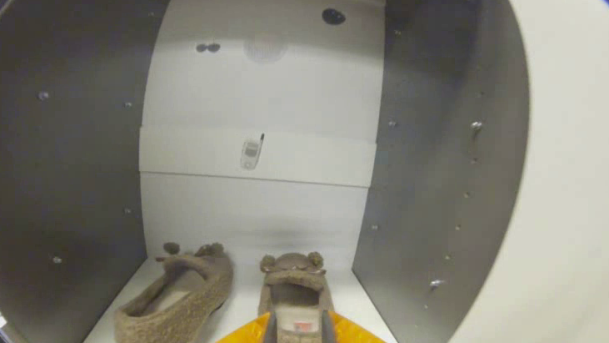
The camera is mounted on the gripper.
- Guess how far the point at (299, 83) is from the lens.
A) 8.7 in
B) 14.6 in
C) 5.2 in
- B) 14.6 in
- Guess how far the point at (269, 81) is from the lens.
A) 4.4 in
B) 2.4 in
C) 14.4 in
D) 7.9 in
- C) 14.4 in
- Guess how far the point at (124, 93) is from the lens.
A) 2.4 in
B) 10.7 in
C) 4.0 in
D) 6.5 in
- B) 10.7 in
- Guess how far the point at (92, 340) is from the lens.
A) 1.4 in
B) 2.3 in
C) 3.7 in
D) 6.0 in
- D) 6.0 in
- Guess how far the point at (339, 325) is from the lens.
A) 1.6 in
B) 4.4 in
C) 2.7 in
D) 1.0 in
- B) 4.4 in
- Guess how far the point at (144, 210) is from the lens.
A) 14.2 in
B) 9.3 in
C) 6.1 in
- A) 14.2 in
